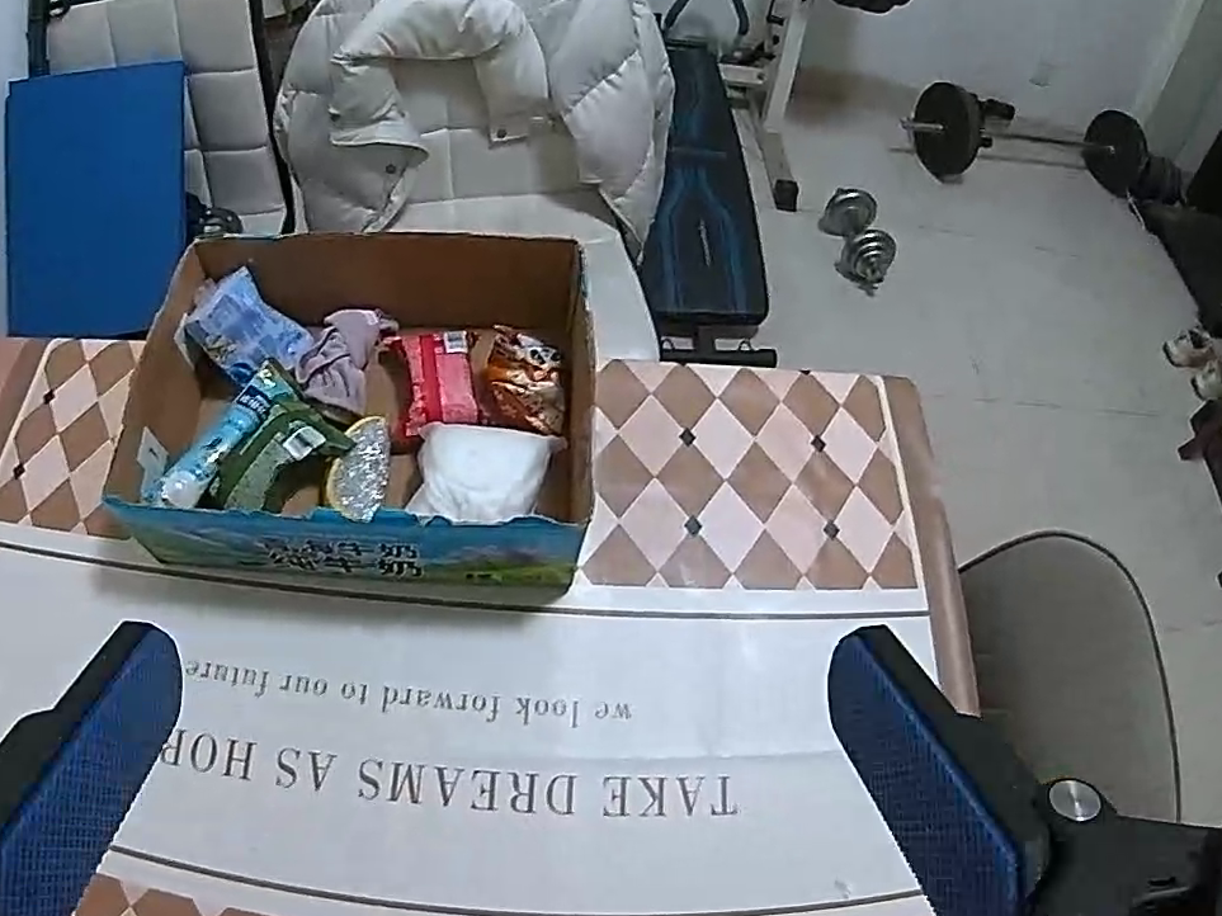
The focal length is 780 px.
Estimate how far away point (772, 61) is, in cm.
206.7
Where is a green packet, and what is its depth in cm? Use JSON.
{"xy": [274, 449], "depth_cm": 60.8}
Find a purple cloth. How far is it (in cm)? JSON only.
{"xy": [347, 352], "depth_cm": 68.2}
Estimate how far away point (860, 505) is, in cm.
64.6
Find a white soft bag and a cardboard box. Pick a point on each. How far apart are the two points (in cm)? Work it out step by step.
White soft bag: pixel (484, 472), depth ≈ 58.7 cm
Cardboard box: pixel (579, 358), depth ≈ 63.3 cm
Difference in the image plane ≈ 11.7 cm
Depth difference = 63.3 − 58.7 = 4.6 cm
Total distance = √(difference in the image plane² + depth difference²) = √(11.7² + 4.6²) = 12.6 cm
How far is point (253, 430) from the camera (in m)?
0.638
